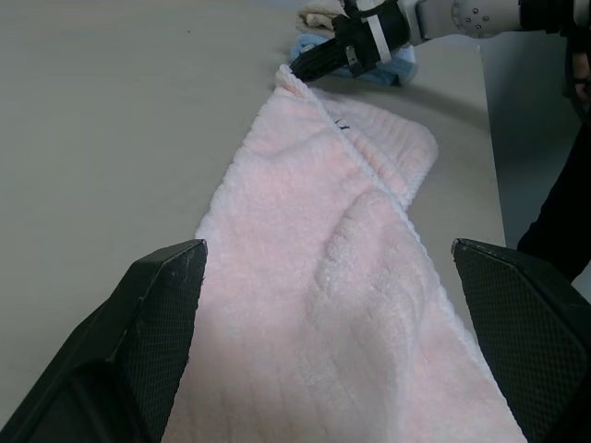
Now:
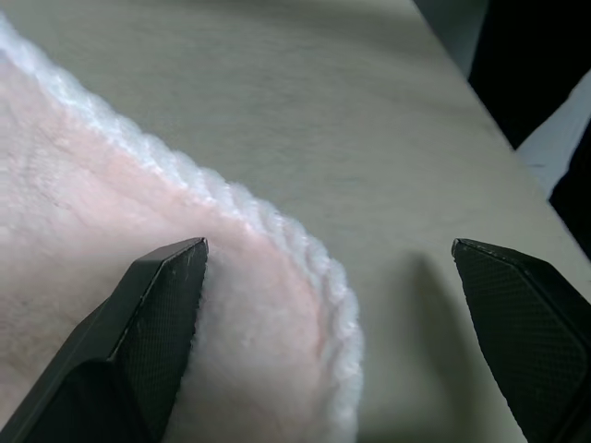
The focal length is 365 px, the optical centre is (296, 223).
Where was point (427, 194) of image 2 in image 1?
[435, 191]
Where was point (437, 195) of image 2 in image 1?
[439, 193]
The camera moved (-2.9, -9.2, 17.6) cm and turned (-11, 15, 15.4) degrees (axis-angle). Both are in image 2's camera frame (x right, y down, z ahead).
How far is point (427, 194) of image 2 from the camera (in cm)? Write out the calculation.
In image 1: (435, 191)
Lens distortion: small
With the camera's turn undone = (435, 191) rotated by (11, -15, -15.4) degrees = (315, 100)
Shift in x = 315 − 427 = -112 px
Pixels from centre = 315 − 296 = 19 px
Depth = (focal length × move right − pixels from centre × move ahead) ÷ shift = (365 × (-2.9) − 19 × 17.6) ÷ (-112) = (-1058.5 − 334.4) ÷ (-112) = -1392.9 ÷ (-112) = 12.4 cm
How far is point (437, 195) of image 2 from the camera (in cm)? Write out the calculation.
In image 1: (439, 193)
Lens distortion: small
With the camera's turn undone = (439, 193) rotated by (11, -15, -15.4) degrees = (320, 101)
Shift in x = 320 − 437 = -117 px
Pixels from centre = 320 − 296 = 24 px
Depth = (focal length × move right − pixels from centre × move ahead) ÷ shift = (365 × (-2.9) − 24 × 17.6) ÷ (-117) = (-1058.5 − 422.4) ÷ (-117) = -1480.9 ÷ (-117) = 12.7 cm
